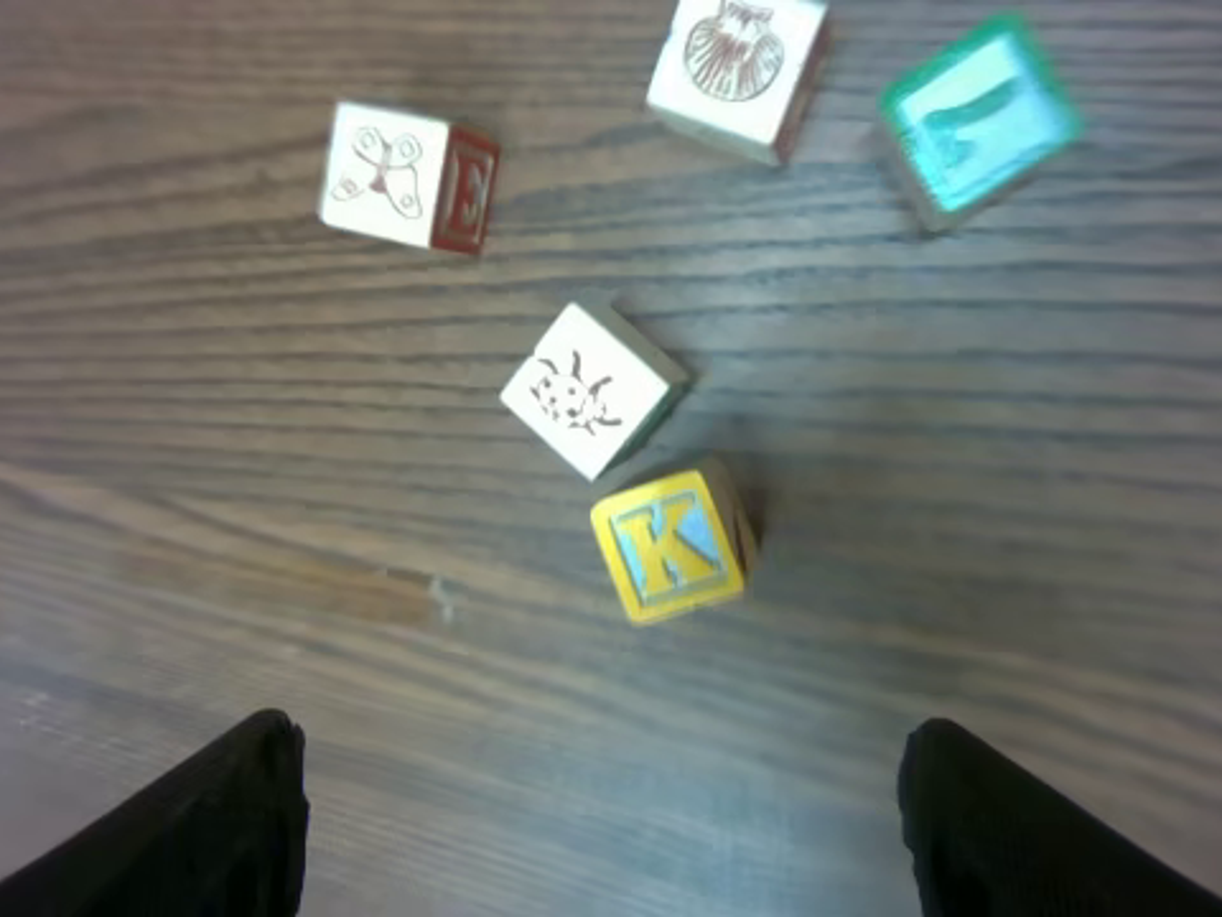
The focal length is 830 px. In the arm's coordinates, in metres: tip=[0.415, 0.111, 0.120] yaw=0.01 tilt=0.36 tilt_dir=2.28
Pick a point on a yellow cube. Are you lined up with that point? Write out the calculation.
Yellow cube: pixel (673, 526)
Where the gripper would land: (727, 547)
Gap right in the picture ~ -0.013 m
Gap up in the picture ~ 0.005 m
Picture right, in the arm's axes = (cos(yaw), sin(yaw)) = (cos(0.01), sin(0.01)) = (1.000, 0.010)
Picture up, in the arm's axes = (-sin(yaw), cos(yaw)) = (-0.010, 1.000)
Move = gap right * picture right + gap up * picture up = -0.013 * (1.000, 0.010) + 0.005 * (-0.010, 1.000) = (-0.013, 0.005) m
Target = tip + move = (0.415, 0.111) + (-0.013, 0.005) = (0.402, 0.116) m
Length of the move = sqrt((-0.013)**2 + 0.005**2) = 0.014 m
Lined up (within 0.02 m)? 0.014 < 0.02, so yes
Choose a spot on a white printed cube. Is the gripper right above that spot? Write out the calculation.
White printed cube: pixel (594, 390)
Where the gripper would land: (727, 547)
Gap right in the picture ~ -0.032 m
Gap up in the picture ~ 0.035 m
Picture right, in the arm's axes = (cos(yaw), sin(yaw)) = (cos(0.01), sin(0.01)) = (1.000, 0.010)
Picture up, in the arm's axes = (-sin(yaw), cos(yaw)) = (-0.010, 1.000)
Move = gap right * picture right + gap up * picture up = -0.032 * (1.000, 0.010) + 0.035 * (-0.010, 1.000) = (-0.032, 0.035) m
Target = tip + move = (0.415, 0.111) + (-0.032, 0.035) = (0.383, 0.146) m
Length of the move = sqrt((-0.032)**2 + 0.035**2) = 0.047 m
Lined up (within 0.02 m)? 0.047 >= 0.02, so no
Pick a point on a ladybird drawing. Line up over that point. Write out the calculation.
Ladybird drawing: pixel (737, 49)
Where the gripper would land: (727, 547)
Gap right in the picture ~ -0.001 m
Gap up in the picture ~ 0.107 m
Picture right, in the arm's axes = (cos(yaw), sin(yaw)) = (cos(0.01), sin(0.01)) = (1.000, 0.010)
Picture up, in the arm's axes = (-sin(yaw), cos(yaw)) = (-0.010, 1.000)
Move = gap right * picture right + gap up * picture up = -0.001 * (1.000, 0.010) + 0.107 * (-0.010, 1.000) = (-0.002, 0.107) m
Target = tip + move = (0.415, 0.111) + (-0.002, 0.107) = (0.413, 0.218) m
Length of the move = sqrt((-0.002)**2 + 0.107**2) = 0.107 m
Lined up already (within 0.02 m)? 0.107 >= 0.02, so no
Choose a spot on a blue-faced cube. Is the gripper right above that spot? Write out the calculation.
Blue-faced cube: pixel (978, 115)
Where the gripper would land: (727, 547)
Gap right in the picture ~ 0.047 m
Gap up in the picture ~ 0.091 m
Picture right, in the arm's axes = (cos(yaw), sin(yaw)) = (cos(0.01), sin(0.01)) = (1.000, 0.010)
Picture up, in the arm's axes = (-sin(yaw), cos(yaw)) = (-0.010, 1.000)
Move = gap right * picture right + gap up * picture up = 0.047 * (1.000, 0.010) + 0.091 * (-0.010, 1.000) = (0.046, 0.091) m
Target = tip + move = (0.415, 0.111) + (0.046, 0.091) = (0.461, 0.202) m
Length of the move = sqrt(0.046**2 + 0.091**2) = 0.102 m
Lined up (within 0.02 m)? 0.102 >= 0.02, so no
